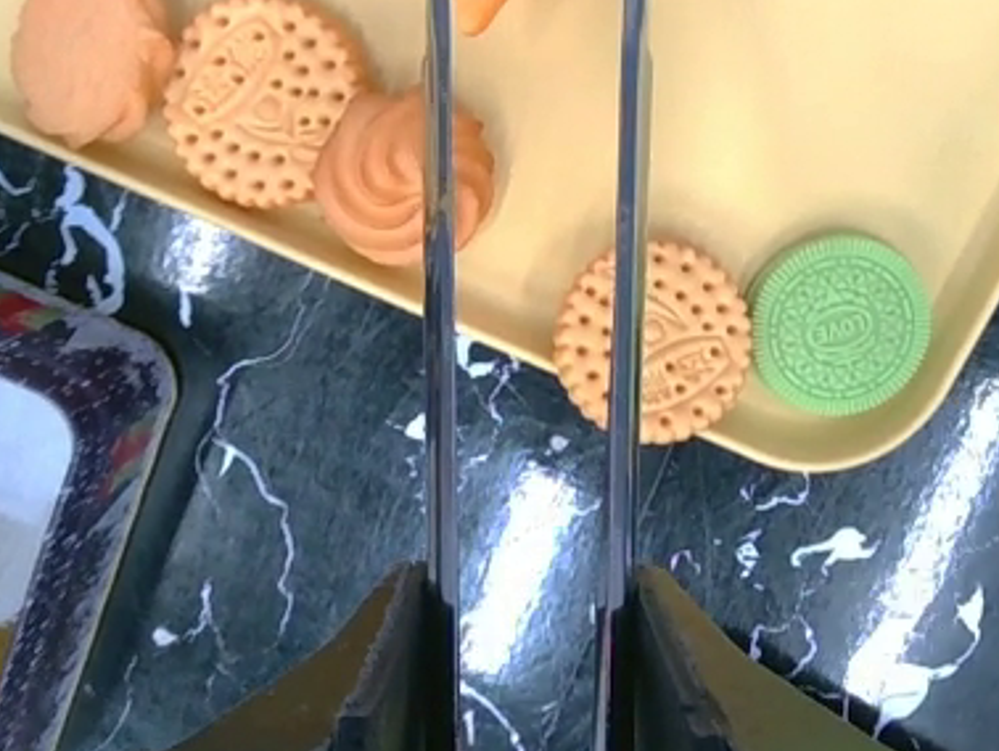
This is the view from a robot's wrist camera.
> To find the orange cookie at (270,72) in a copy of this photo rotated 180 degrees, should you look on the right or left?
right
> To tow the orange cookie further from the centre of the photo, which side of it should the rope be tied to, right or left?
left
